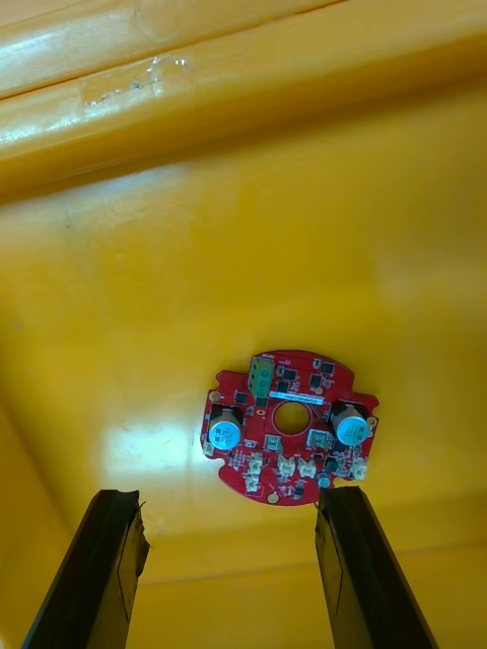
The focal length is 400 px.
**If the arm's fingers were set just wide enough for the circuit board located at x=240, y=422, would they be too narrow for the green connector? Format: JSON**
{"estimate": "no"}

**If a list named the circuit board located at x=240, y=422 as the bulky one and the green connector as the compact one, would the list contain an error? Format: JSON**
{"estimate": "no"}

